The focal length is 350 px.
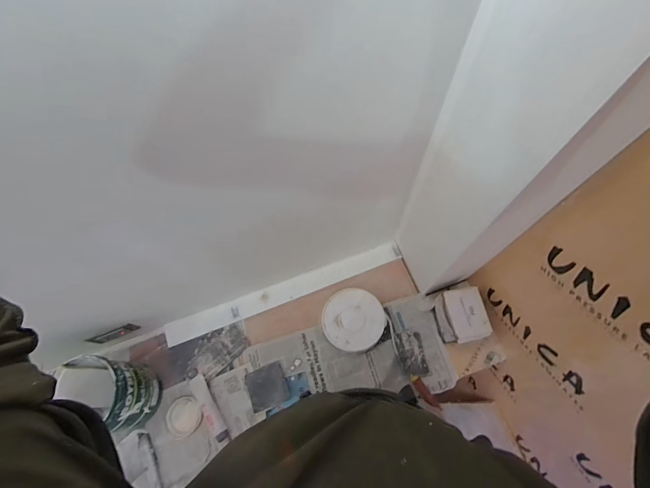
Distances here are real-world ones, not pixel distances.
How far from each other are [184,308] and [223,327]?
12.5 centimetres

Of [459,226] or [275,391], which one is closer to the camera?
[459,226]

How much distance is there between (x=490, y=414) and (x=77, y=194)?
52.67 inches

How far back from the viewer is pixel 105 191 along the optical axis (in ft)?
2.018

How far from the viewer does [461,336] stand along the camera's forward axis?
2.866 ft

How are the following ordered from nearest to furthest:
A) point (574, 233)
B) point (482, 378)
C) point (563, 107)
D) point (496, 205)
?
point (563, 107) → point (496, 205) → point (574, 233) → point (482, 378)

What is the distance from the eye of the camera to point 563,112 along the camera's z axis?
36.0cm

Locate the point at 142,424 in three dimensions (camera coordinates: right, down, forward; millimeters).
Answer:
(-461, 455, 889)

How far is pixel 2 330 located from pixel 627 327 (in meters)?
0.763

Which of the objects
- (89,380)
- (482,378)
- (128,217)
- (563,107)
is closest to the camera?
(563,107)

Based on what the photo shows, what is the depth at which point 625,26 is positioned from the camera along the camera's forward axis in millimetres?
281

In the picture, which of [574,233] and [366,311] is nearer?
[574,233]

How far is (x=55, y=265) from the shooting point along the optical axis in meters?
0.587

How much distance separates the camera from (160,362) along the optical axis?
0.966 metres

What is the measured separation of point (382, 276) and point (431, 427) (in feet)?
2.194

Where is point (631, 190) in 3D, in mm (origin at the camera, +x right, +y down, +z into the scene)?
(406, -70, 466)

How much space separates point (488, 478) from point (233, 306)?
826mm

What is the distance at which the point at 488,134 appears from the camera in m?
0.484

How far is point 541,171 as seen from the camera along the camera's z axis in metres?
0.417

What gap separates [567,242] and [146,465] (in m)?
1.057

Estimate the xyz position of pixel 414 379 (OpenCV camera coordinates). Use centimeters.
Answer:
(23.4, 35.3, 92.0)

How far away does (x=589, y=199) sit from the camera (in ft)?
1.751

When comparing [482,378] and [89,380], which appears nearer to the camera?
[89,380]
